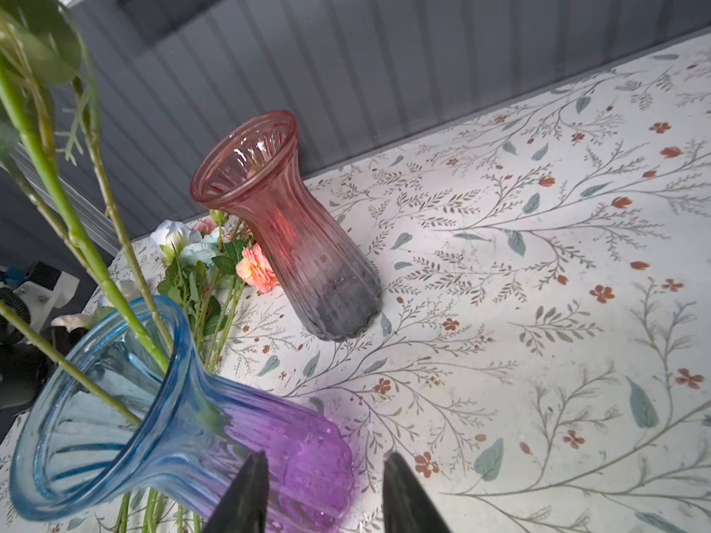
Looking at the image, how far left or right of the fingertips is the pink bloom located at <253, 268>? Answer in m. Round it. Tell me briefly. Around 0.10 meters left.
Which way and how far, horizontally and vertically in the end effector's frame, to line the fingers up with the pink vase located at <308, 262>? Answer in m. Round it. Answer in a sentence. Go 0.01 meters left and 0.03 meters down.
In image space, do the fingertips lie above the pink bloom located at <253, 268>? No.
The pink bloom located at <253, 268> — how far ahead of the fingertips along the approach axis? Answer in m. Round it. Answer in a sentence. That'd be 0.36 meters.
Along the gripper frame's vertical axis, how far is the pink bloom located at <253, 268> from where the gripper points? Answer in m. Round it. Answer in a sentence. Move 0.10 meters down.
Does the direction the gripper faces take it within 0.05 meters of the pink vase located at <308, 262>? Yes.
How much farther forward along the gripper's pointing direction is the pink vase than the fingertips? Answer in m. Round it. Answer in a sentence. The pink vase is 0.21 meters ahead.
